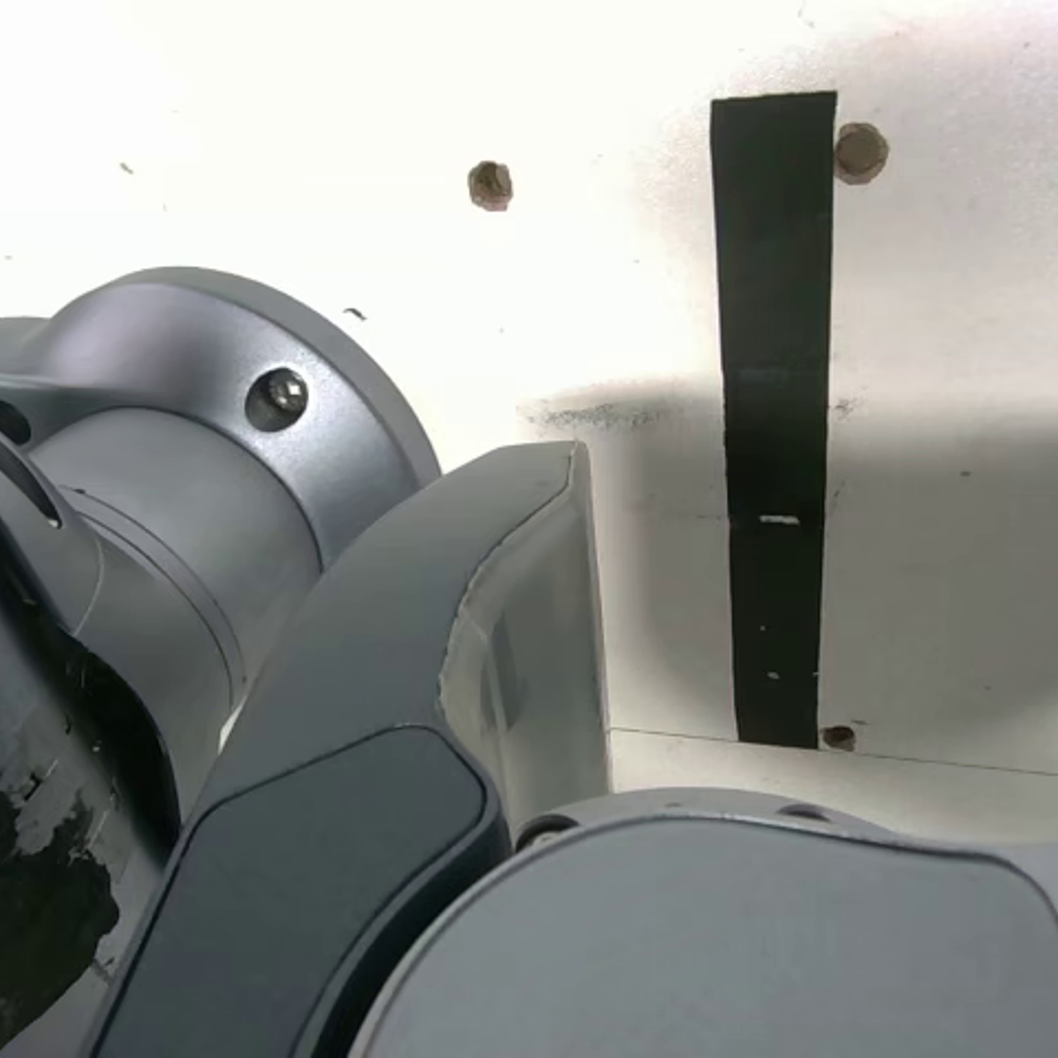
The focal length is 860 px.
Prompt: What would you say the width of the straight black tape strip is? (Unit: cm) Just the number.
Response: 1.9

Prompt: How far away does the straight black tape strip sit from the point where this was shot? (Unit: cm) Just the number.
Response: 14.2

